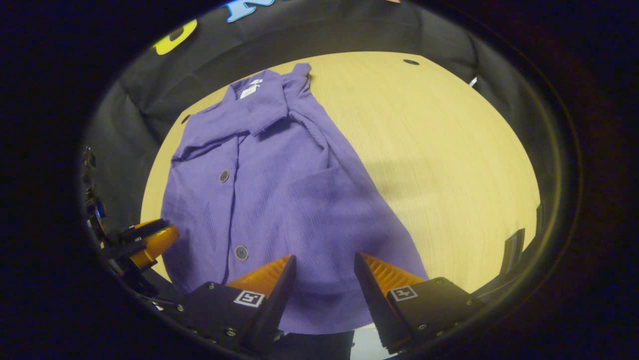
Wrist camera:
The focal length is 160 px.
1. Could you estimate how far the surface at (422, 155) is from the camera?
175 mm
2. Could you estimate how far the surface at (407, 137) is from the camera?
191 mm
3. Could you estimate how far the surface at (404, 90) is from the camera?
242 mm
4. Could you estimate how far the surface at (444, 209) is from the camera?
141 mm
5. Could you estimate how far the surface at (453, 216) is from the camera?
134 mm
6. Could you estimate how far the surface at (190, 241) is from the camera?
176 mm
